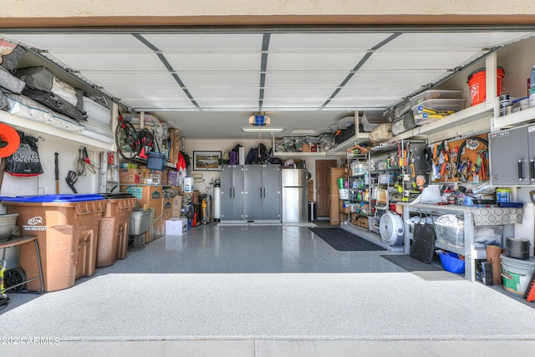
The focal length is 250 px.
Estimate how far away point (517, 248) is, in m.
2.648
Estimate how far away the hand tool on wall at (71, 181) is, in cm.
396.5
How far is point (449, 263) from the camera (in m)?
3.316
